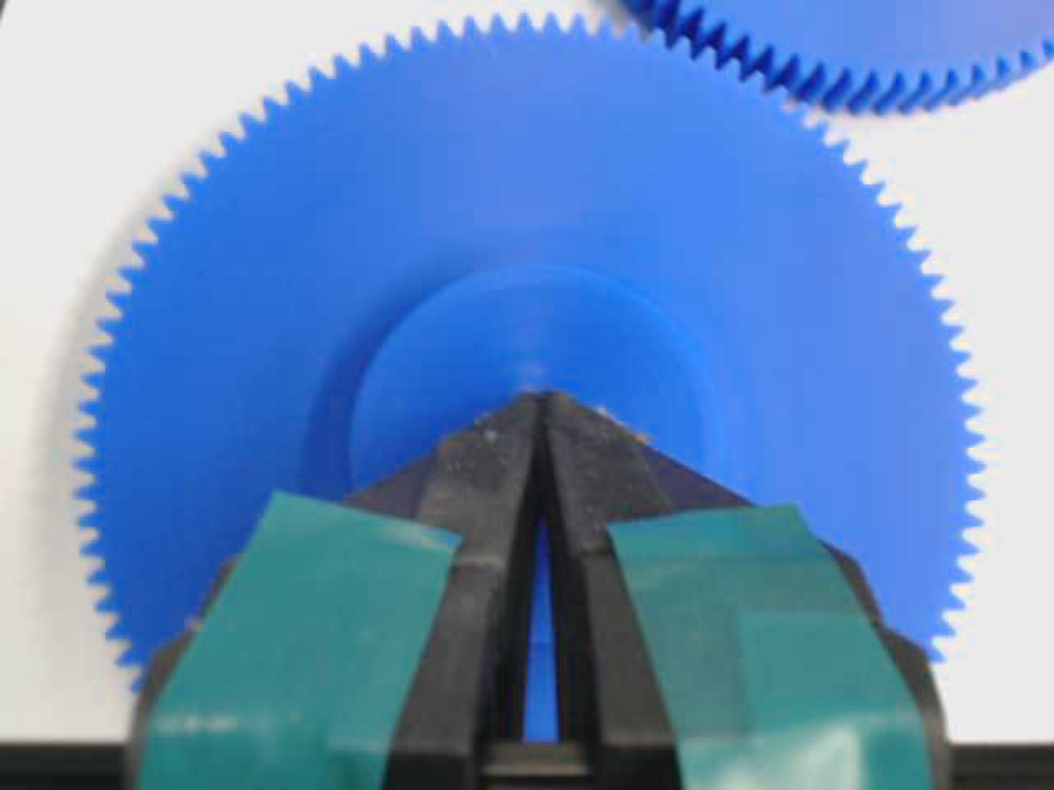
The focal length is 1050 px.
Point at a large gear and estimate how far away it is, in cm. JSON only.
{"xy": [473, 221], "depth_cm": 16.6}
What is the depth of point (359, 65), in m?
0.167
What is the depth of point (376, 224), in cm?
16.6
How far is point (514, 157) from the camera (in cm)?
16.7
